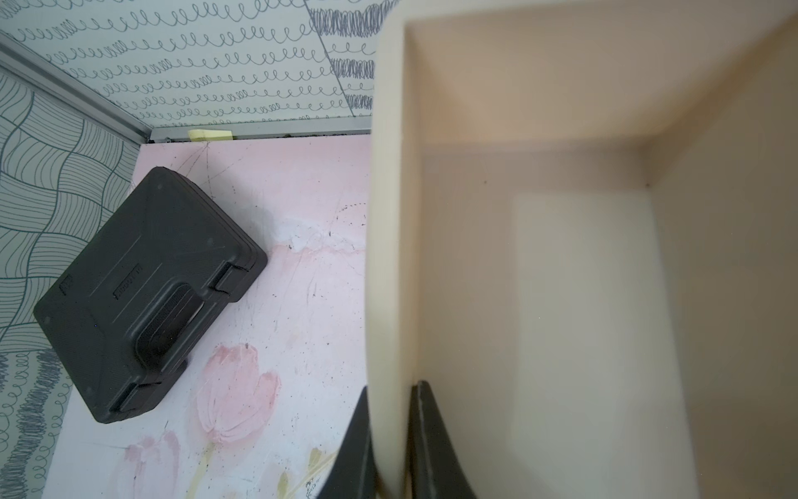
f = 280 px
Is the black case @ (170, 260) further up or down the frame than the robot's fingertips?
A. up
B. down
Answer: A
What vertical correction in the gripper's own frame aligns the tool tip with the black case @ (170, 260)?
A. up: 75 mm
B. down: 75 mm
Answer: B
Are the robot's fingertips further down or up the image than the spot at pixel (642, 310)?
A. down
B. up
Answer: A
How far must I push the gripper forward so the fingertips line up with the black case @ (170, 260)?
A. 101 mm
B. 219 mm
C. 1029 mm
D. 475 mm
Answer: B
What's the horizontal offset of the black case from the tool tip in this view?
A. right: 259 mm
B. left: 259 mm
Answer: B
